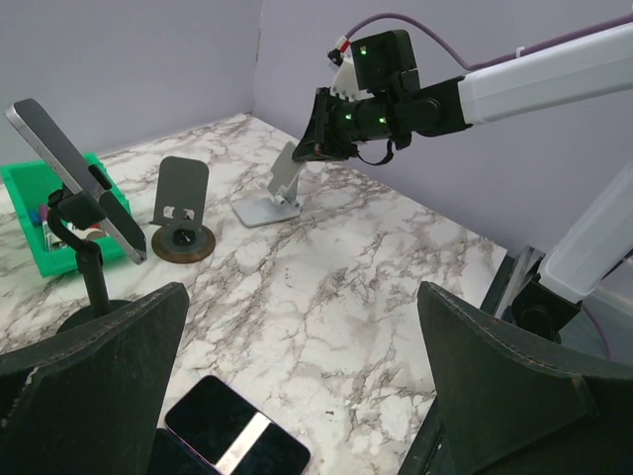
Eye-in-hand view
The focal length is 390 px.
- Which side of the slim phone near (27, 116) are the gripper jaws on in the image, right or left?
Options: right | left
- right
- OK, so which way does the black stand near (80, 210) need to be slid to line up with the gripper, left or right in this view?
Options: right | left
- right
- moving the gripper 30 centimeters forward: do the fingertips end up past the black stand near (80, 210)?
Options: Yes | No
- Yes
